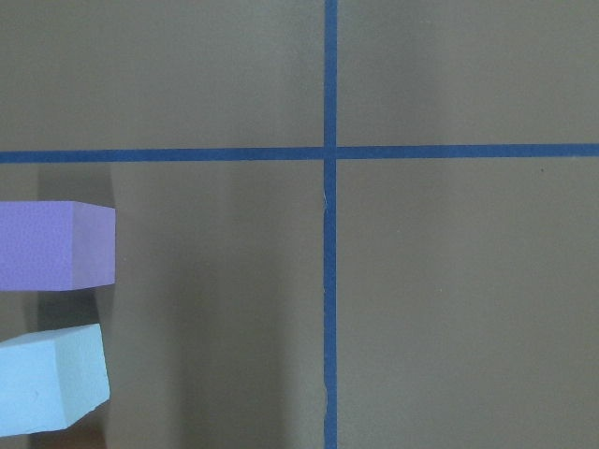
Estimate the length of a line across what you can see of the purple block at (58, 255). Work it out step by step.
Physical size ≈ 6.0 cm
Edge pixels: (58, 201), (58, 290)
Apparent size = 290 - 201 = 89 px
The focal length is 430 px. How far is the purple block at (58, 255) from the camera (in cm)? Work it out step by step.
Depth = focal length × physical size / apparent size = 430 × 6.0 / 89 = 29.0 cm
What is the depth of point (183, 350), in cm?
34.5
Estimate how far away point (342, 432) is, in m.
0.336
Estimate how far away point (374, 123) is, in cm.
34.4
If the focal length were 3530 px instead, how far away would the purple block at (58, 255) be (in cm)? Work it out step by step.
Depth = focal length × physical size / apparent size = 3530 × 6.0 / 89 = 238.0 cm
